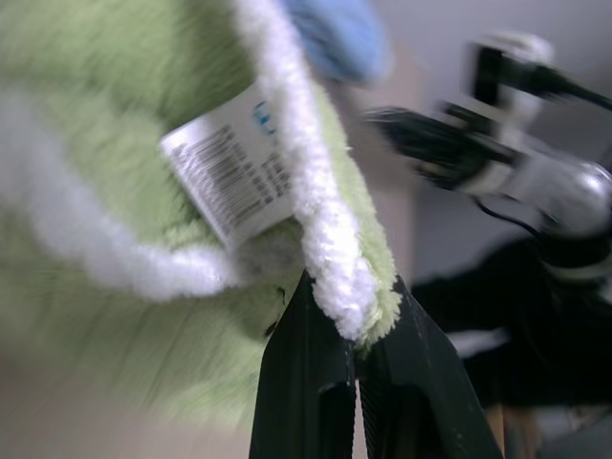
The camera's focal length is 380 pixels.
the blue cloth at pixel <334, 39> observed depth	387 millimetres.
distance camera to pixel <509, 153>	293 millimetres.
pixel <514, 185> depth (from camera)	329 millimetres.
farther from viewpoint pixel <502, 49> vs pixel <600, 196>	Pixel <600, 196>.
